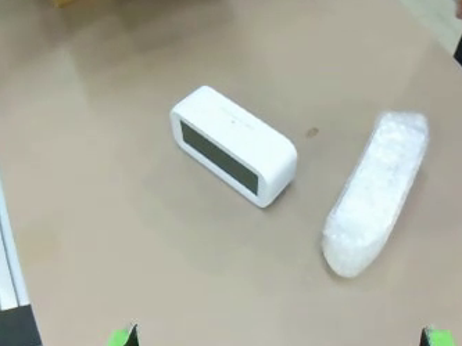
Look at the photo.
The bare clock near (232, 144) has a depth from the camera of 19 in.
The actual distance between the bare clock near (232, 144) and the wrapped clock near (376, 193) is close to 6 in.
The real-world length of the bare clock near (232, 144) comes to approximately 6 in.
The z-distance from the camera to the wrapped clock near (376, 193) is 17 in.
